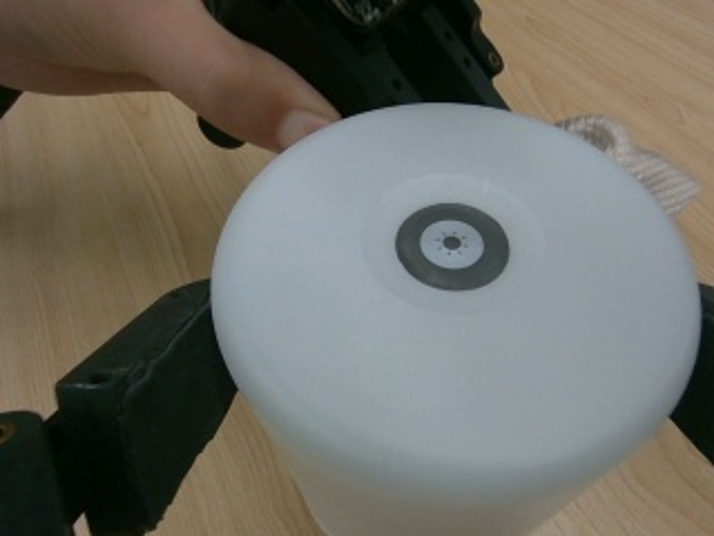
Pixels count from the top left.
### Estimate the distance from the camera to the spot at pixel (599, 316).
6.1 centimeters

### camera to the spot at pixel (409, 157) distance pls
8.1 centimeters

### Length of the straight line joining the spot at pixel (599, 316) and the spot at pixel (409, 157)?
3.9 centimeters

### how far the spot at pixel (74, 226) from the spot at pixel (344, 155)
22.8 centimeters

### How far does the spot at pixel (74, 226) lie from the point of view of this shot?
26.1 centimeters

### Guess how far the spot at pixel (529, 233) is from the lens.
7.0 centimeters

